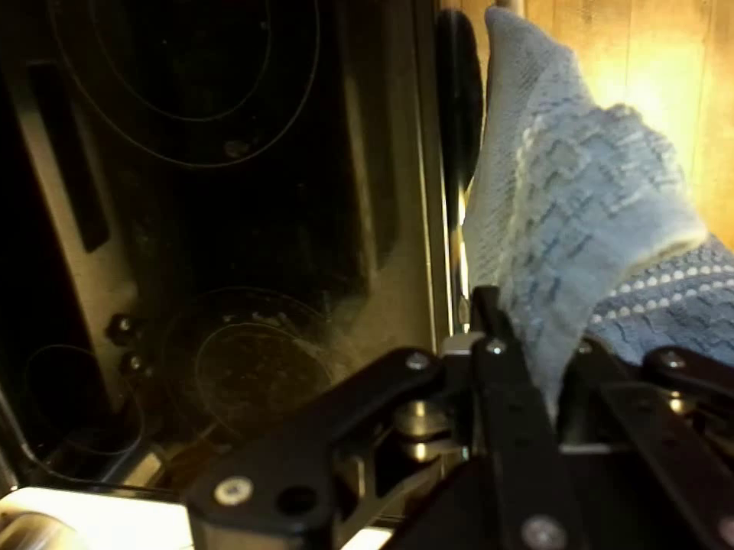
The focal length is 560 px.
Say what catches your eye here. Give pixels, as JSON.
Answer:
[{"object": "towel", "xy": [574, 182]}]

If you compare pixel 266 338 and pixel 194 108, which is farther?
pixel 266 338

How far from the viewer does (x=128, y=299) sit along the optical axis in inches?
23.11

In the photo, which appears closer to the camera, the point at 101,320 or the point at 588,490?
the point at 588,490

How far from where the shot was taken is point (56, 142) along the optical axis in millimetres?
534

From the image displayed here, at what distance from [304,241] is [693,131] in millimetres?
1095

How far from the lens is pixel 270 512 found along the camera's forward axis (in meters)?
0.085

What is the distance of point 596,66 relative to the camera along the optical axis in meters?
1.204

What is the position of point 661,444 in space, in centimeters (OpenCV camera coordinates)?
(4.7, 2.7, 8.7)

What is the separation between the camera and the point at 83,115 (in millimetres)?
513

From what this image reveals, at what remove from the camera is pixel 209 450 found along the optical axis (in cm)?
64.1

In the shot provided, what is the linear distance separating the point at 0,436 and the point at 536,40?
2.548 feet

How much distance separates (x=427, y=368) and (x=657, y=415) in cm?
4.6

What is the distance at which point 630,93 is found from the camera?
1.208 meters

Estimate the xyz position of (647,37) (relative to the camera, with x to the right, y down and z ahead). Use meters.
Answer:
(0.595, -0.505, 1.152)

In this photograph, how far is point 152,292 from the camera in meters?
0.572

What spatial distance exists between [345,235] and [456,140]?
12.3 cm

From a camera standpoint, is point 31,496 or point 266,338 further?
point 31,496
